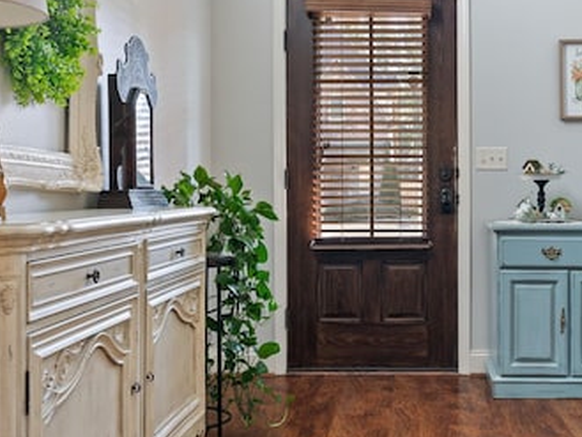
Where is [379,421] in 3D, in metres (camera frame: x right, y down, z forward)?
(0.38, 0.86, 3.15)

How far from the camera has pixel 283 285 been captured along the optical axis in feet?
13.3

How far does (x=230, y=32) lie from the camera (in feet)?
13.3

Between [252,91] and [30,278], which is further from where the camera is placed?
[252,91]

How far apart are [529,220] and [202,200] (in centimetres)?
162

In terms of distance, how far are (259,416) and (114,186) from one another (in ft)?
4.13

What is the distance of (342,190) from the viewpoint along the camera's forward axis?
13.0 ft

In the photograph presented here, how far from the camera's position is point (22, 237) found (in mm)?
1510

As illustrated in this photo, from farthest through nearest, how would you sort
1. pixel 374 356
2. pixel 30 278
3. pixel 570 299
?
pixel 374 356 > pixel 570 299 > pixel 30 278

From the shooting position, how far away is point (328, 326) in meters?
4.03

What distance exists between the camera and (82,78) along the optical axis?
240cm

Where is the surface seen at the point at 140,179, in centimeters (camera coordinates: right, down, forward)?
(-53, -14, 276)

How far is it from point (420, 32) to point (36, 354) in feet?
9.41

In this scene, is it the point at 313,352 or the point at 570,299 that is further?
the point at 313,352

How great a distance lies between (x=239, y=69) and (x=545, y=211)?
1.80 m

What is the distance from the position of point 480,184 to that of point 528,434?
1.43 meters

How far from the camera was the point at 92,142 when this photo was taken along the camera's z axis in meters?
2.57

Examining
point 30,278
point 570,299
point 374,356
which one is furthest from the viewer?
point 374,356

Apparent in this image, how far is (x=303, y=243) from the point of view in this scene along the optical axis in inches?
159

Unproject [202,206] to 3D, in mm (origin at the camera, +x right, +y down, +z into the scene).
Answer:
(-338, -51, 2982)

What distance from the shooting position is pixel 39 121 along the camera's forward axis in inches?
90.2

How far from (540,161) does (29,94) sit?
2633 millimetres
